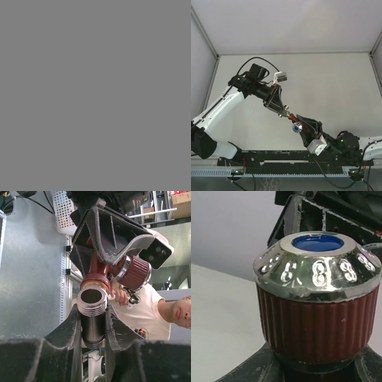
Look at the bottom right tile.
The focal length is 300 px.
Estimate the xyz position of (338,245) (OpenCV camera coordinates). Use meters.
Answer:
(0.016, -0.013, 0.092)

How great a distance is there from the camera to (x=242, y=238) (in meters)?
0.907

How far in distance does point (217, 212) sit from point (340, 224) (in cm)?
63.7

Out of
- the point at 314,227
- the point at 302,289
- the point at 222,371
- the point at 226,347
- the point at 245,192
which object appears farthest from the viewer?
the point at 245,192

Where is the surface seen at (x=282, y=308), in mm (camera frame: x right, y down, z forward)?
(-1, 6, 82)

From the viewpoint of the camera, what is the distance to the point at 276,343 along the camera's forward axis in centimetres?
9.2

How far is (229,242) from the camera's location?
89.8 centimetres

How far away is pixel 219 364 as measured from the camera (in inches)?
22.86

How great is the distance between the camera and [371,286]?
0.083 m

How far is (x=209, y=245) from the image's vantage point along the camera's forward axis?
2.854ft

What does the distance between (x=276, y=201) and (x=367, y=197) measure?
101 millimetres

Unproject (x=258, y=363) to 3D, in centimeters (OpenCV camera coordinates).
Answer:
(-0.9, 2.5, 9.7)

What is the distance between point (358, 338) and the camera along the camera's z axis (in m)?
0.089

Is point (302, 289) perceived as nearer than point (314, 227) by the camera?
Yes

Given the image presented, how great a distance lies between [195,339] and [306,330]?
1.796ft

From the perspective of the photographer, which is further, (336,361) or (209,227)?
(209,227)

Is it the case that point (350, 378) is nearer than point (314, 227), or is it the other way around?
point (350, 378)

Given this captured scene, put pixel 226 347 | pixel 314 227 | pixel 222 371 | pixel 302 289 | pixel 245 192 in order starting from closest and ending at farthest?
pixel 302 289 → pixel 314 227 → pixel 222 371 → pixel 226 347 → pixel 245 192

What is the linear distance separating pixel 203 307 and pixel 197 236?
234 mm

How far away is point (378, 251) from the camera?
0.233m

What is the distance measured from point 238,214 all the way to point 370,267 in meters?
0.797

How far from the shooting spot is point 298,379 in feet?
0.323
